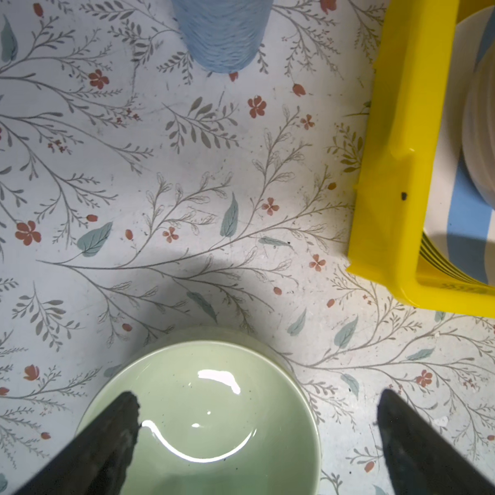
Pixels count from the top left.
Operator: which way do i move the gripper sideways to line up with the yellow plastic bin @ [399, 174]?
Robot: Right.
Operator: In screen terms, is the blue tumbler @ [223, 26] up or down from the blue-white striped plate @ [476, 246]?
Robot: Up.
Operator: What horizontal direction, left or right, takes the blue-white striped plate @ [476, 246] to the yellow plastic bin @ [399, 174] in this picture?
Robot: Left.
Operator: Determine whether the pale green bowl @ [228, 432] must be displaced right or left in the image frame to align with the gripper.
Robot: Right.
Operator: Camera-relative depth: does the yellow plastic bin @ [399, 174] move closer or farther to get to the pale green bowl @ [228, 432]?
Robot: Farther.
